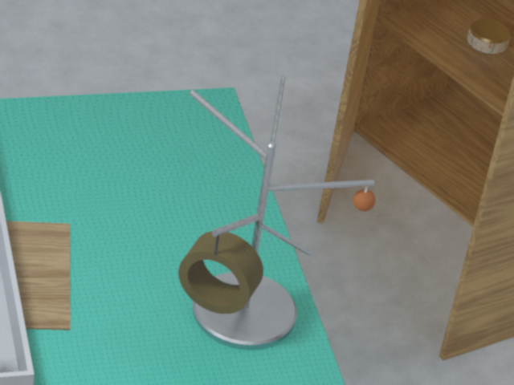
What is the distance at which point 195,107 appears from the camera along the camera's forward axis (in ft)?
9.363

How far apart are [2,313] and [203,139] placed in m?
0.499

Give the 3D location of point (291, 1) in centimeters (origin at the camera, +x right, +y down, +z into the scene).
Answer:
(8.1, -45.5, 428.5)

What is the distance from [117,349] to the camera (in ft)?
7.956

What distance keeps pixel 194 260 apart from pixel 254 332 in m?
0.155

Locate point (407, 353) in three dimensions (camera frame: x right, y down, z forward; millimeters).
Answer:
(286, 305, 3421)

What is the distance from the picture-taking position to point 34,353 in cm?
240.0

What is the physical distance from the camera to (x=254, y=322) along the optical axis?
247.6 centimetres

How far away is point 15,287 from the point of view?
238.4cm

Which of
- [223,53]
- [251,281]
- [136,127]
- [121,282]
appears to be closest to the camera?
[251,281]

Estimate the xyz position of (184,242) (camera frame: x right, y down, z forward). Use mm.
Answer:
(-105, 72, 2605)

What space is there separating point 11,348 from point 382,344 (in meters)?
1.181

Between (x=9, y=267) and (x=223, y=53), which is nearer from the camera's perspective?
(x=9, y=267)

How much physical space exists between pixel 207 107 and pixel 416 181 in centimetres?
155.6

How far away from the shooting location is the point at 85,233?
2.594 meters

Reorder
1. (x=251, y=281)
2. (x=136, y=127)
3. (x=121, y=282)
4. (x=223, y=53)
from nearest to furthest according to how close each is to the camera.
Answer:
(x=251, y=281) → (x=121, y=282) → (x=136, y=127) → (x=223, y=53)

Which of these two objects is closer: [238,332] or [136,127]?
[238,332]

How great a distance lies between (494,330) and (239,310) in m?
1.064

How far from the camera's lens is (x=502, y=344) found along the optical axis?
347.2 cm

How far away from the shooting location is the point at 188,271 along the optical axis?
7.854 feet

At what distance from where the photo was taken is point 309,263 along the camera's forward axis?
3582mm

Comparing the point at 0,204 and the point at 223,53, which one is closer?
the point at 0,204

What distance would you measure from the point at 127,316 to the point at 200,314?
0.100m
